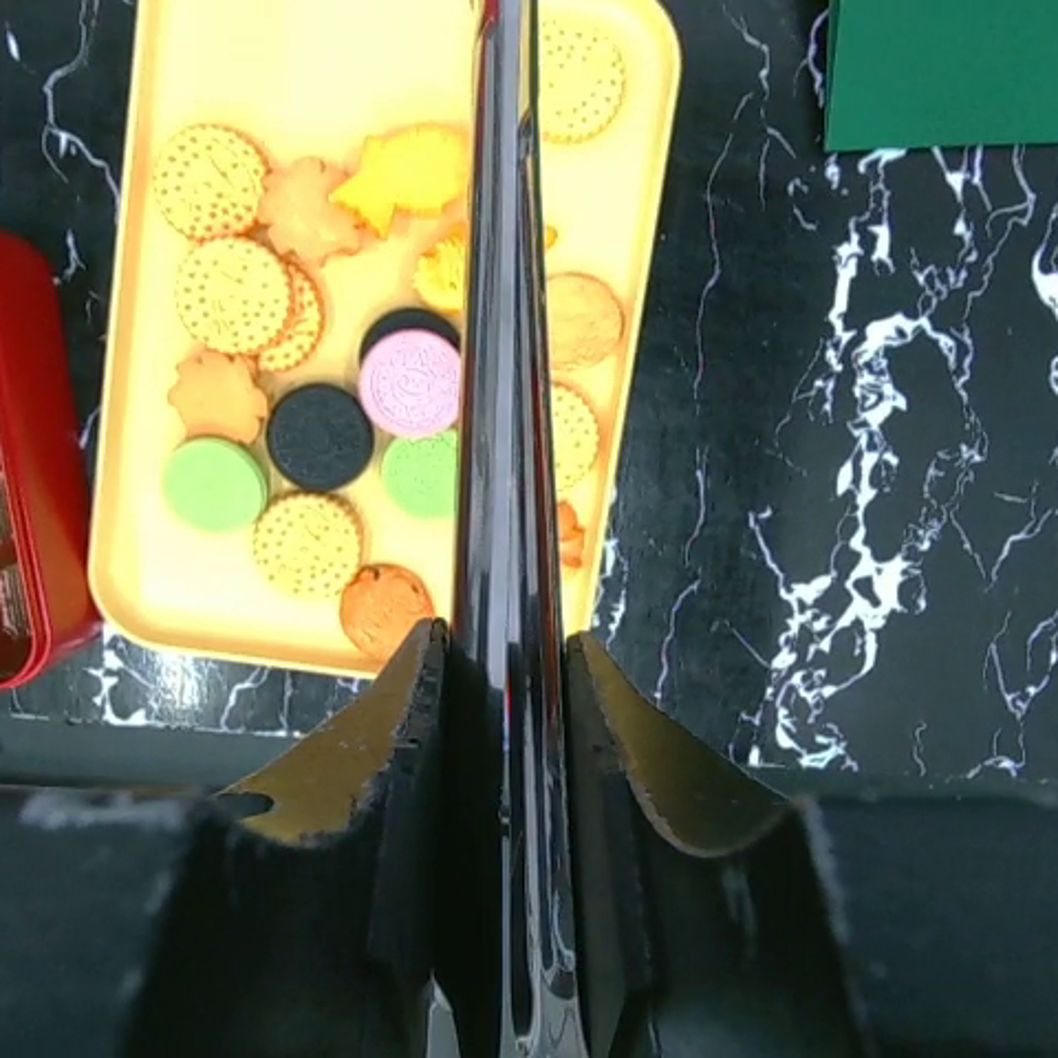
Question: Is the orange flower-shaped cookie at pixel (214, 395) too wide to go between the gripper's fingers at their full opening of 0.7 inches? (yes/no)
Answer: Yes.

Question: Does the black cookie at pixel (318, 430) measure over 4 inches across? (yes/no)
Answer: No.

Question: The black cookie at pixel (318, 430) is the goal: which vertical direction on screen gets the yellow tray at pixel (303, 76) there?
Answer: Down.

Question: To place the yellow tray at pixel (303, 76) at the orange flower-shaped cookie at pixel (214, 395), would a person move it down or up in the picture?
Answer: Down.

